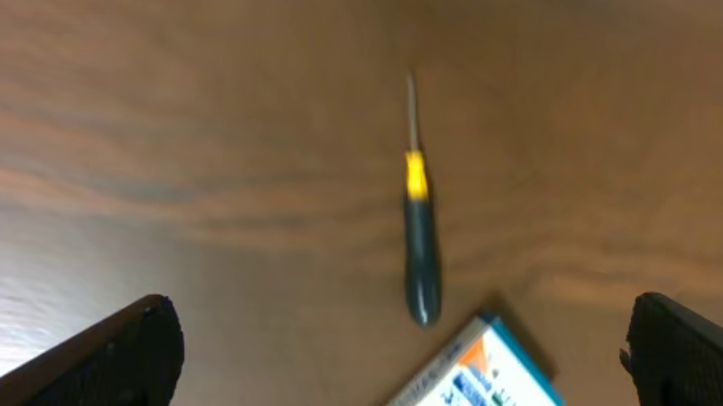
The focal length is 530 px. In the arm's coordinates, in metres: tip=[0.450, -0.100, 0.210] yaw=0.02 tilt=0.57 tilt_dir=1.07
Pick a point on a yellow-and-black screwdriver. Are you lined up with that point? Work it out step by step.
Yellow-and-black screwdriver: at (422, 282)
Where the gripper would land: (281, 225)
Error right in the picture ~ 0.082 m
Error up in the picture ~ -0.034 m
Picture right, in the arm's axes = (cos(yaw), sin(yaw)) = (cos(0.02), sin(0.02)) = (1.000, 0.020)
Picture up, in the arm's axes = (-sin(yaw), cos(yaw)) = (-0.020, 1.000)
Move = error right * picture right + error up * picture up = 0.082 * (1.000, 0.020) + (-0.034) * (-0.020, 1.000) = (0.083, -0.032) m
New position = tip + move = (0.450, -0.100) + (0.083, -0.032) = (0.533, -0.132) m
Distance to move = sqrt(0.083**2 + (-0.032)**2) = 0.089 m
Lined up (within 0.02 m)? 0.089 >= 0.02, so no
